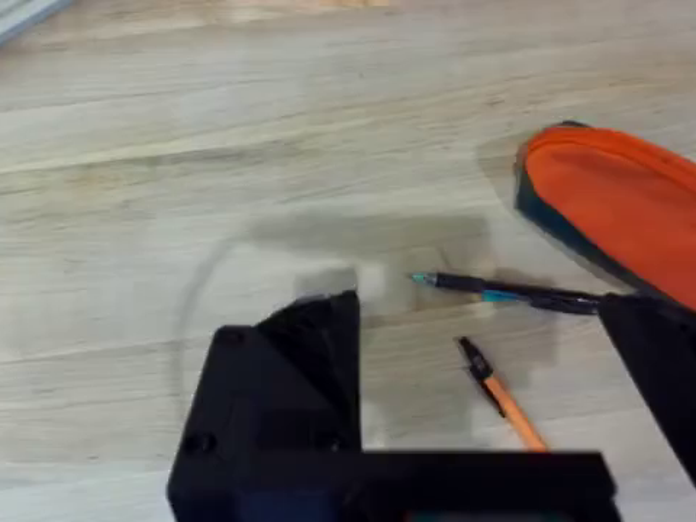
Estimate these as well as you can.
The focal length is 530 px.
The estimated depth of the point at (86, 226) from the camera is 392 mm.
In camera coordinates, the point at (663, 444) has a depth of 382 mm.
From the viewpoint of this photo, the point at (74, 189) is 393 mm away.
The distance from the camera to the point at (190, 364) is 387 mm.
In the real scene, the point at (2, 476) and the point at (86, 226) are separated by 189 mm, point to point.
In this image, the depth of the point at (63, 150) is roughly 394 mm.
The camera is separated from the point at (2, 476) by 385 mm.
